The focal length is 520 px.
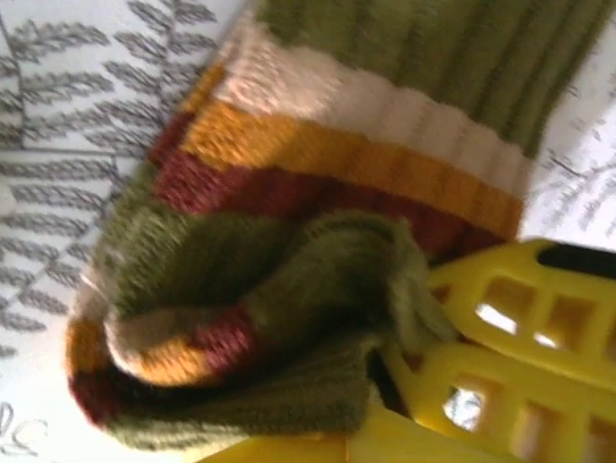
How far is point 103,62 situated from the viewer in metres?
0.071

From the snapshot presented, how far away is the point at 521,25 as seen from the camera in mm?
105

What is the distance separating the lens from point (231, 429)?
77 mm

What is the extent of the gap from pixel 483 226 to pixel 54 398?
9.4 centimetres

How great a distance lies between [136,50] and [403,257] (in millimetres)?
52

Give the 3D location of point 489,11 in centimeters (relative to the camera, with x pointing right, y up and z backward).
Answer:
(3.5, 4.2, -9.7)

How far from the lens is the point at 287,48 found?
0.246ft

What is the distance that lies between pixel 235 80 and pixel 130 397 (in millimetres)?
51

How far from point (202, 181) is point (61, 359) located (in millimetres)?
42

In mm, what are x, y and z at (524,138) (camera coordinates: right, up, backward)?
(51, 22, -118)

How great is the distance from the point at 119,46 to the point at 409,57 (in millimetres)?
47

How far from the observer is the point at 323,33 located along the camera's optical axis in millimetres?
78

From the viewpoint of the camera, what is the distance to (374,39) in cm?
8.3

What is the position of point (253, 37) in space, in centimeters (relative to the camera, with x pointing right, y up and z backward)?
(-0.8, 2.8, -7.5)

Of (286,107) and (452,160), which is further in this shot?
(452,160)

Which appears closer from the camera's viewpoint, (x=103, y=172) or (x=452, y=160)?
(x=103, y=172)

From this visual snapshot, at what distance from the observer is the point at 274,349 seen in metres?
0.082

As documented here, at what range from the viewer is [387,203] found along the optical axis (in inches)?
3.86

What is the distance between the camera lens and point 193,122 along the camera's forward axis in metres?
0.076

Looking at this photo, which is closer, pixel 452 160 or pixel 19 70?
pixel 19 70

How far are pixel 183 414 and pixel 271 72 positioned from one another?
0.053m
